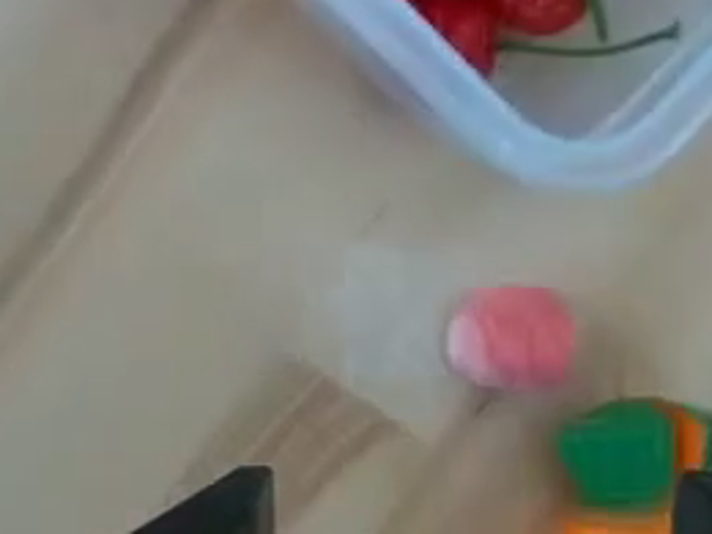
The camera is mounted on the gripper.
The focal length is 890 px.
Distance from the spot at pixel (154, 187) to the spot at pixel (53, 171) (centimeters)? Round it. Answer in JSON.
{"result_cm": 2}
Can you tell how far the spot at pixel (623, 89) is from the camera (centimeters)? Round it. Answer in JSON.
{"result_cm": 23}
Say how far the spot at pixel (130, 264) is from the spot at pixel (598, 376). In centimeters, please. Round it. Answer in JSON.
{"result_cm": 12}
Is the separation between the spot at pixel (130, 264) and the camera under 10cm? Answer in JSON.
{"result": false}
